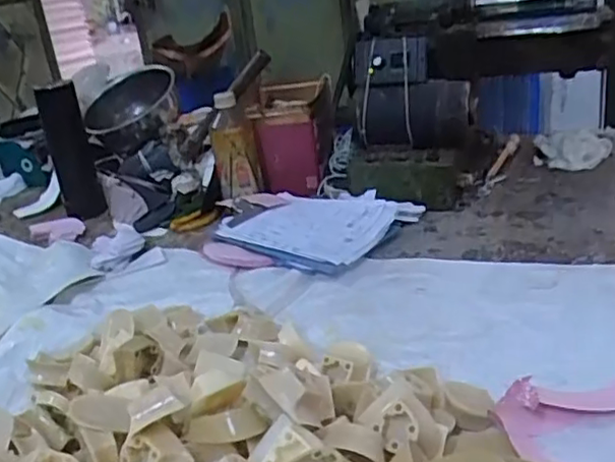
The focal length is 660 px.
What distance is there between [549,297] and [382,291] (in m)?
0.169

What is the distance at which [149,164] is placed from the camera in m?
1.112

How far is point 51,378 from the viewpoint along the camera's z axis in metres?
0.543

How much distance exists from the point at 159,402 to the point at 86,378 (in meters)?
0.121

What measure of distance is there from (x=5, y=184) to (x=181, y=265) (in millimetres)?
621

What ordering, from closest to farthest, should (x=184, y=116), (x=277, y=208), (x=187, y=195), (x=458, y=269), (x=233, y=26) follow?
(x=458, y=269)
(x=277, y=208)
(x=187, y=195)
(x=184, y=116)
(x=233, y=26)

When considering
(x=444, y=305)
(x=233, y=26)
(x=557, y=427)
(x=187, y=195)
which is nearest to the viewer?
(x=557, y=427)

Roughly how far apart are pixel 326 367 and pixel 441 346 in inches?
4.93

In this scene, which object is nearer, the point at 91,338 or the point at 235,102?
the point at 91,338

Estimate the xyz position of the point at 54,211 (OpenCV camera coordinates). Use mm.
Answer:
(-425, -33, 1085)

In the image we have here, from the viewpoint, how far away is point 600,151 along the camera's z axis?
0.958 m

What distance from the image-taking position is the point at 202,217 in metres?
0.976

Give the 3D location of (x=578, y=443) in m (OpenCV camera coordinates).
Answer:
(0.199, 0.156, 0.490)

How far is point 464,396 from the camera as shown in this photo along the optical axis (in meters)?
0.525

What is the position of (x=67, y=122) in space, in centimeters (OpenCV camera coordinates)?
(-36.9, -16.6, 99.4)

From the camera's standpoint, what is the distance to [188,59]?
253.6 centimetres

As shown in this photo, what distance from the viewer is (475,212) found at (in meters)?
0.877

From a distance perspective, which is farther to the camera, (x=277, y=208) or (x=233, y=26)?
(x=233, y=26)

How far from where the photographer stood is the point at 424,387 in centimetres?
51.0

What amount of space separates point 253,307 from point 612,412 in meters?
0.343

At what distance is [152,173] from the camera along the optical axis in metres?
1.113

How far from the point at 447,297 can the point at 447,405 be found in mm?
204

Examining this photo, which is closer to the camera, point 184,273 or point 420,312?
point 420,312
